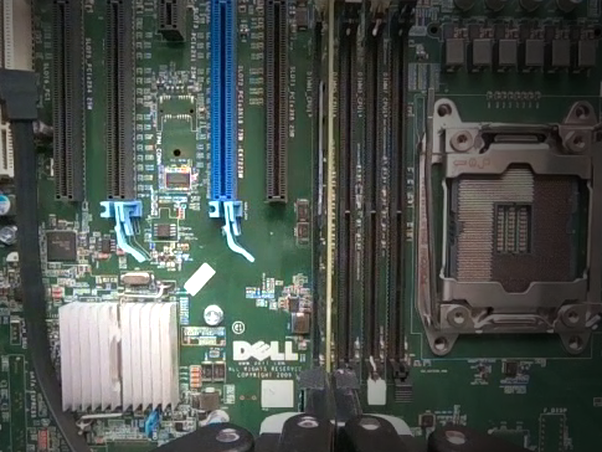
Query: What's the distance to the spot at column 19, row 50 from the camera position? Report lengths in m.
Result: That's 0.18 m.
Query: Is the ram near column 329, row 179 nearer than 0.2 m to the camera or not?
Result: yes
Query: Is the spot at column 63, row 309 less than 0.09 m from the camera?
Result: no
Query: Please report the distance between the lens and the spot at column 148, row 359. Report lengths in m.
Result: About 0.19 m.
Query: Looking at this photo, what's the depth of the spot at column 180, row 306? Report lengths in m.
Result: Around 0.20 m.
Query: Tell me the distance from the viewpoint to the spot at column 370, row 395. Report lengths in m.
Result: The depth is 0.18 m.
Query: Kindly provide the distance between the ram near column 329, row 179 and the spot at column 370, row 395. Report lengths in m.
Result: The distance is about 0.08 m.
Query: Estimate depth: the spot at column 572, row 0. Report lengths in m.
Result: 0.19 m or so.
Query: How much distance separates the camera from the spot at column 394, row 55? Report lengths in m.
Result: I'd estimate 0.19 m.
